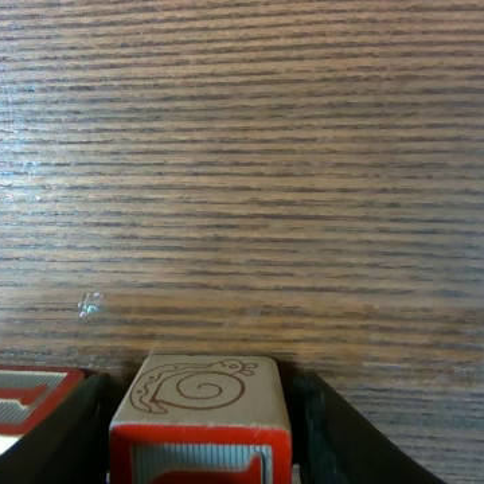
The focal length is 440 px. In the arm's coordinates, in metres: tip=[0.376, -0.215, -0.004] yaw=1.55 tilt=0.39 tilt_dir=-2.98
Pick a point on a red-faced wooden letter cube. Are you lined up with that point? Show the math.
Red-faced wooden letter cube: pixel (199, 424)
Going straight down, the gripper lands at: (202, 397)
Offset right in the image: about 0.001 m
Offset up in the image: about 0.005 m, ignoring height (the point only appears below the landing spot because of the viewpoint)
Image right, in the arm's axes = (cos(yaw), sin(yaw)) = (cos(1.55), sin(1.55)) = (0.021, 1.000)
Image up, in the arm's axes = (-sin(yaw), cos(yaw)) = (-1.000, 0.021)
Move = offset right * image right + offset up * image up = 0.001 * (0.021, 1.000) + 0.005 * (-1.000, 0.021) = (-0.005, 0.001) m
New position = tip + move = (0.376, -0.215) + (-0.005, 0.001) = (0.371, -0.214) m
Length of the move = sqrt((-0.005)^2 + 0.001^2) = 0.005 m
Lined up (within 0.02 m)? 0.005 < 0.02, so yes
